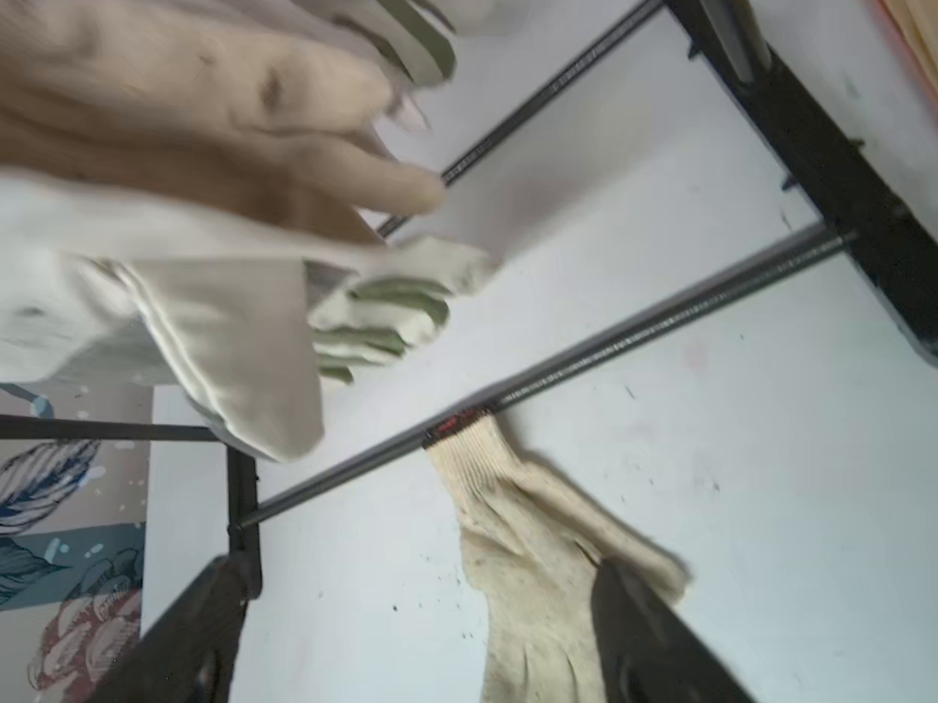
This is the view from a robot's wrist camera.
the canvas glove at 538,538 observed depth	32 centimeters
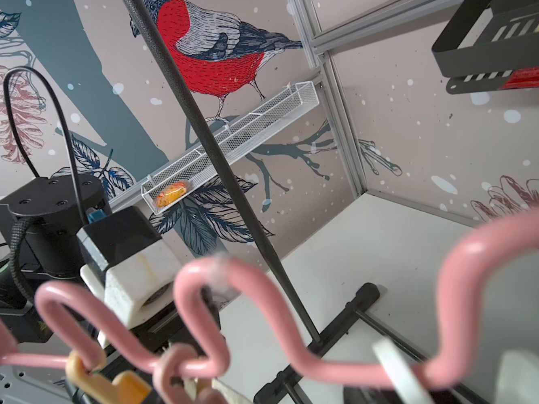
the orange clothespin at 134,387 observed depth	10 centimeters
